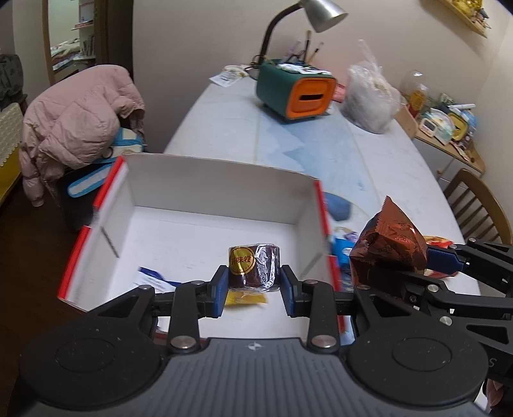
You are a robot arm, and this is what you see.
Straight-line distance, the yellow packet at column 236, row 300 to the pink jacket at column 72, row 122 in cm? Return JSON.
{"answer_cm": 80.2}
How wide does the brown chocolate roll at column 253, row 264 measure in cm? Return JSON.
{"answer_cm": 3.0}
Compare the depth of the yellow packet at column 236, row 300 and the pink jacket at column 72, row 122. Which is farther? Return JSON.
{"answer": "pink jacket"}
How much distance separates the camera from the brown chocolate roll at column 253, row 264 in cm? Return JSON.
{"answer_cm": 14.3}
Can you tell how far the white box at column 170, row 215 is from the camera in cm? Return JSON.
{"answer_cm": 36.6}
